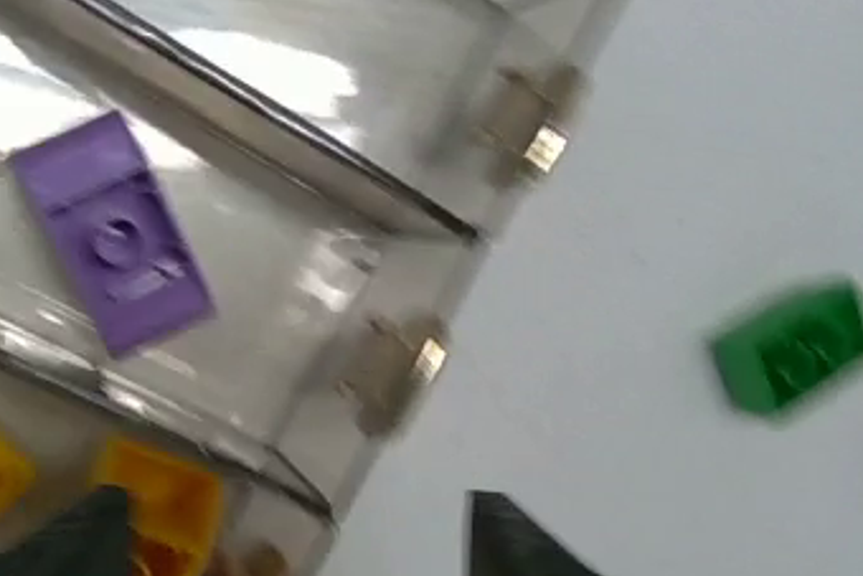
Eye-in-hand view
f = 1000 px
1. Would you need to add to the purple lego seen at x=87, y=181's x-coordinate to reach the centre's x?
yes
2. In a selfie-style mirrored version of this photo, is the small green brick seen at x=793, y=346 on the left side?
yes
3. If someone named the wrong side of the small green brick seen at x=793, y=346 for the purple lego seen at x=87, y=181 from the camera's view, which side would the error say: left or right?
right
